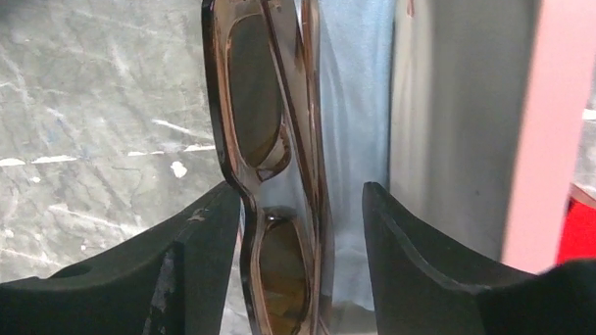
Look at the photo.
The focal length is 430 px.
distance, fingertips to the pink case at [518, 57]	9 cm
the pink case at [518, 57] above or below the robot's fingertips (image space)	above
